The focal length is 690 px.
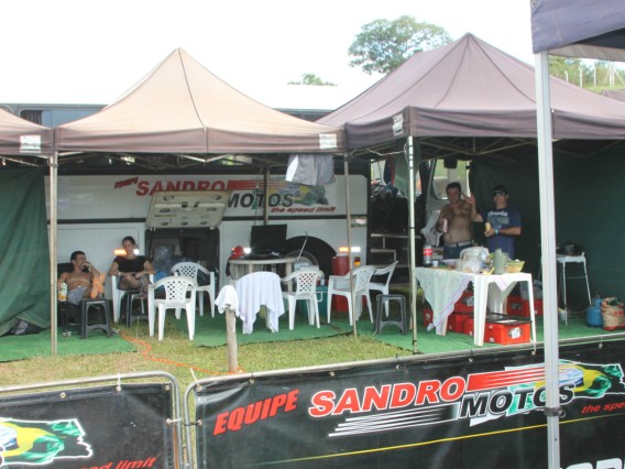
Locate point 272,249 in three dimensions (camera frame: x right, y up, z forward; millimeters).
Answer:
(-567, -210, 9702)

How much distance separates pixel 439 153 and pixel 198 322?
14.3ft

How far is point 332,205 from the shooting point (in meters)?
10.3

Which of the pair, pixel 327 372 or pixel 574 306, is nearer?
pixel 327 372

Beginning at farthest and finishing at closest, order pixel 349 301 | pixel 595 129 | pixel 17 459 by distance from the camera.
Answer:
pixel 349 301 → pixel 595 129 → pixel 17 459

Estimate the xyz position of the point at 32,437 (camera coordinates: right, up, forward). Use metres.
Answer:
(-1.15, -0.83, 2.79)

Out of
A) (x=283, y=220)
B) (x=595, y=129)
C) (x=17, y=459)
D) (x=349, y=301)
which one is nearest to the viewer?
(x=17, y=459)

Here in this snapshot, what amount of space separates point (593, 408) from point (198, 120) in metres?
5.02

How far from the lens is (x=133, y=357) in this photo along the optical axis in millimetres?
6935

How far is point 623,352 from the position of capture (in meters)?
3.62

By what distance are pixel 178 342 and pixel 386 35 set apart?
45.3 meters

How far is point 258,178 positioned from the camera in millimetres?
10026

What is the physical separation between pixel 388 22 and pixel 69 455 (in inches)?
1944

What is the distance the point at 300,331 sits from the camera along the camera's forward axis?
26.9 ft

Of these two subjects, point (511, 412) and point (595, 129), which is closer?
point (511, 412)

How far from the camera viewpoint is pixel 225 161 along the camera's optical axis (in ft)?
32.5

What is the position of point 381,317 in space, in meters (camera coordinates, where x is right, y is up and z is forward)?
(0.79, -0.96, 7.97)

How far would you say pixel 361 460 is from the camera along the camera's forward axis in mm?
3202

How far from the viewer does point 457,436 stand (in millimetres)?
3358

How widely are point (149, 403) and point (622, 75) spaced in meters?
44.0

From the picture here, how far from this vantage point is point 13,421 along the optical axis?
9.10ft

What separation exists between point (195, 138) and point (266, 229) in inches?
117
